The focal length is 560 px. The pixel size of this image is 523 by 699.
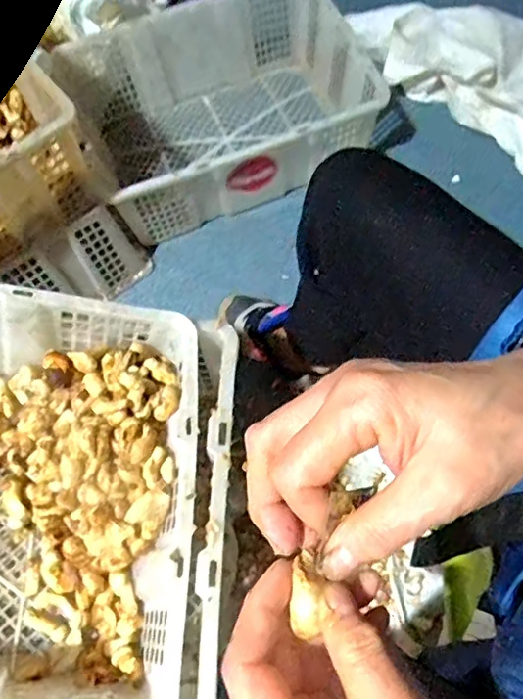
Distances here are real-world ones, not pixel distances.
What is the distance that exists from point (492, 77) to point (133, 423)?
0.88m

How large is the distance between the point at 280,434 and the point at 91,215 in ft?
2.23

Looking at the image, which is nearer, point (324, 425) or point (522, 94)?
point (324, 425)

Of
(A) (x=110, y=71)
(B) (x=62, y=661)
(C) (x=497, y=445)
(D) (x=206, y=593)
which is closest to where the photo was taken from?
(C) (x=497, y=445)

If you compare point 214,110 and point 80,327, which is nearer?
point 80,327

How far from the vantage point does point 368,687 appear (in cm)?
19.5

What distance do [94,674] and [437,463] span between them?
17.43 inches

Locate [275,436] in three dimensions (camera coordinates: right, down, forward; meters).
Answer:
(0.006, 0.036, 0.231)

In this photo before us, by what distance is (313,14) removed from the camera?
3.284 feet

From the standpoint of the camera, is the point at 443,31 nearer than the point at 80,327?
No

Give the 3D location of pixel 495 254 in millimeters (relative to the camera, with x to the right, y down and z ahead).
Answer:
(173, -70, 411)

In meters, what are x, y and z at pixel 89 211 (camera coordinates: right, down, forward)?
(-0.243, -0.195, 0.811)

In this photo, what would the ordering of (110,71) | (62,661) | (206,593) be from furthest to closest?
(110,71) > (62,661) > (206,593)

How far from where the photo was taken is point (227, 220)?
0.99 meters

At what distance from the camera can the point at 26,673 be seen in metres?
0.52

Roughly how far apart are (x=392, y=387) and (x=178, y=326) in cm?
36.3

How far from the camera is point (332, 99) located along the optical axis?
102.5cm

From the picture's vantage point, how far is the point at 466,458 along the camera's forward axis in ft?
0.64

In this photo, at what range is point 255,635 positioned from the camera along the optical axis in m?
0.21

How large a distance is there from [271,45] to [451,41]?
0.33 metres

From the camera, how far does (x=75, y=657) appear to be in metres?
0.53

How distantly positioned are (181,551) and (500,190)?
0.87 m

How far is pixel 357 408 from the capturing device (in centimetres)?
20.4
